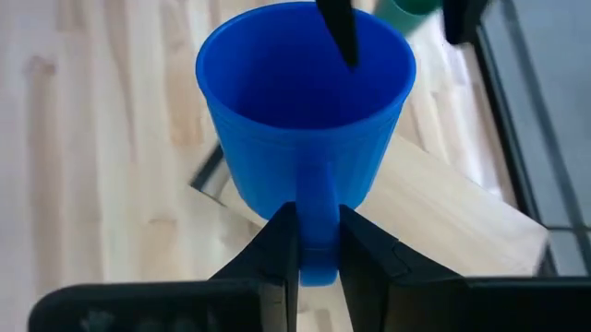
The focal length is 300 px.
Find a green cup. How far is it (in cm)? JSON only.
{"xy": [404, 13], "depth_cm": 37.0}
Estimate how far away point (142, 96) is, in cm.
40.1
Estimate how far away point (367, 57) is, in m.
0.148
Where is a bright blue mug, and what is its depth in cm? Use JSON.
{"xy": [307, 112], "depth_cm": 18.8}
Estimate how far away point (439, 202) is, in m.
0.392
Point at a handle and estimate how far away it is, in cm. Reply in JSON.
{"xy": [317, 202], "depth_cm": 9.7}
